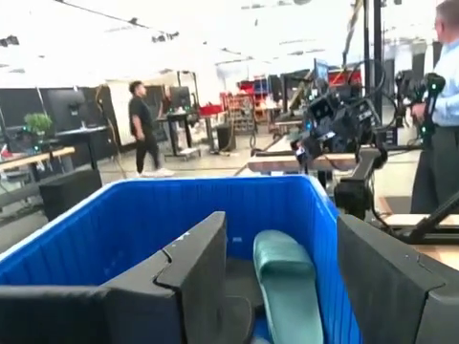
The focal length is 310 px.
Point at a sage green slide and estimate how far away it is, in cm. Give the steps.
Position in the image: (282, 262)
Endpoints: (262, 293), (314, 283)
Span in pixels = √((314 − 262)² + (293 − 283)²) = 53 px
Physical span ≈ 9.2 cm
Depth = focal length × physical span ÷ span in pixels = 310 × 9.2 ÷ 53 = 53.8 cm
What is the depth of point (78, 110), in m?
4.52
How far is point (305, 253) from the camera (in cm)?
57.2
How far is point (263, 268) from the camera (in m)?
0.53
